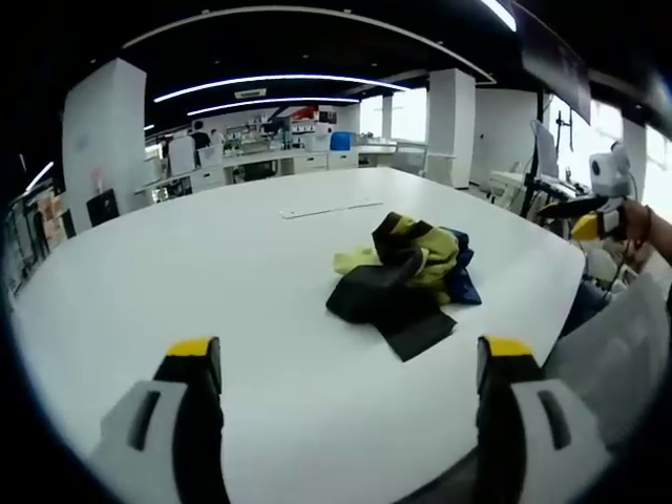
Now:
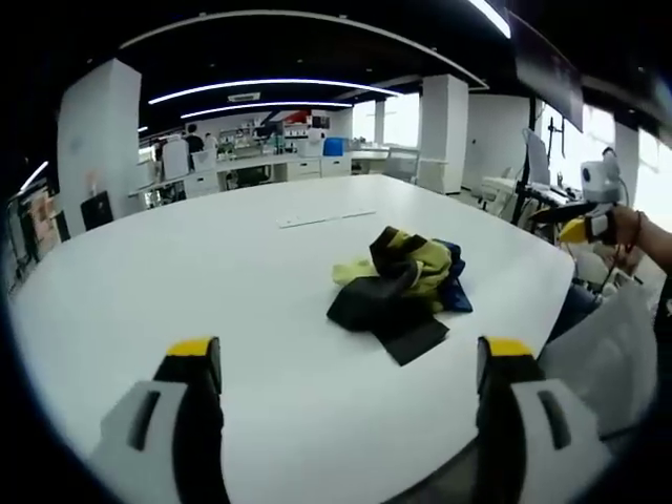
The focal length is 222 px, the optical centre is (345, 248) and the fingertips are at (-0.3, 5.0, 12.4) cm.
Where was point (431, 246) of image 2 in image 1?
[437, 232]
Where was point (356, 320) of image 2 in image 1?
[356, 310]
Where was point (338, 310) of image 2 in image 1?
[338, 300]
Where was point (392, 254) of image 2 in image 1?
[395, 241]
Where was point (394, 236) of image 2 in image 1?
[397, 222]
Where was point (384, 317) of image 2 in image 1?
[386, 308]
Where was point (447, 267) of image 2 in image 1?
[455, 255]
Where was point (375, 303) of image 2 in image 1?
[377, 292]
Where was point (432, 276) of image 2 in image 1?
[438, 265]
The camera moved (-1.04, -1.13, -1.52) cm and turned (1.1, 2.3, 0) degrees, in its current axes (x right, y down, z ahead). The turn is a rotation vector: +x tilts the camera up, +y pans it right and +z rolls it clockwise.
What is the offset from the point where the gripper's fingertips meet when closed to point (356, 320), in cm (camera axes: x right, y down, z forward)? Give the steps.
In image 1: (356, 310)
Lens distortion: small
Without the rotation = (356, 310) rotated by (-1.1, -2.3, 0) degrees = (347, 315)
Parallax in x = 347 - 356 = -9 px, too small to triangulate
Estimated depth ≈ 27.2 cm
Right of the camera ≈ 1.4 cm
Down from the camera ≈ 9.2 cm
From the fingertips = (right, down, depth) - fingertips = (1.4, 9.2, 27.2) - (-0.3, 5.0, 12.4) = (1.7, 4.2, 14.8) cm
Between the fingers? no
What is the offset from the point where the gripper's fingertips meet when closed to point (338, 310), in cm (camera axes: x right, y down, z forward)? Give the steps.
In image 1: (338, 300)
Lens distortion: small
Without the rotation = (338, 300) rotated by (-1.1, -2.3, 0) degrees = (329, 305)
Parallax in x = 329 - 338 = -9 px, too small to triangulate
Estimated depth ≈ 28.4 cm
Right of the camera ≈ -0.9 cm
Down from the camera ≈ 8.2 cm
From the fingertips = (right, down, depth) - fingertips = (-0.9, 8.2, 28.4) - (-0.3, 5.0, 12.4) = (-0.6, 3.2, 16.0) cm
Between the fingers? no
